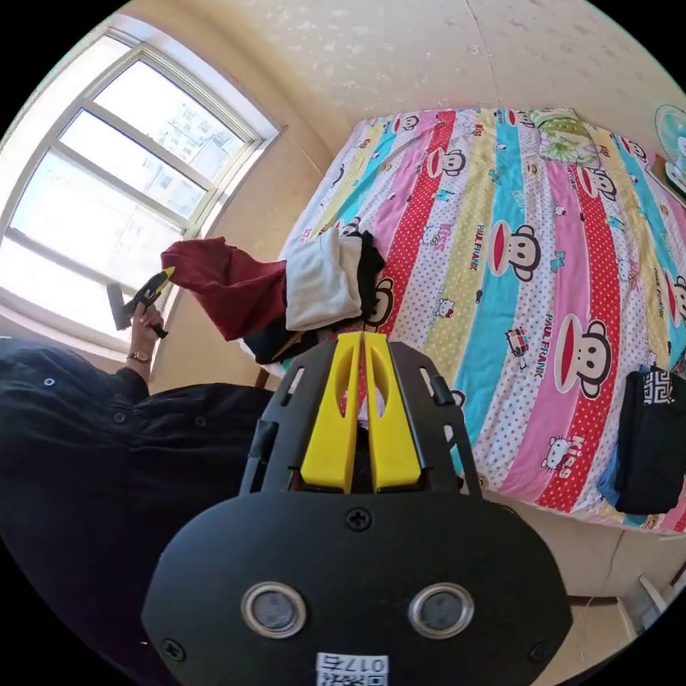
Need to know the nearer one: the point at [486, 390] or the point at [387, 229].
=> point at [486, 390]
What's the range from the camera to the point at [538, 306] (metres)? Round it. Digits only.
=> 0.51
Give me the range from the camera to the point at [339, 178]. (Unit: metres) Round it. Digits only.
=> 1.13
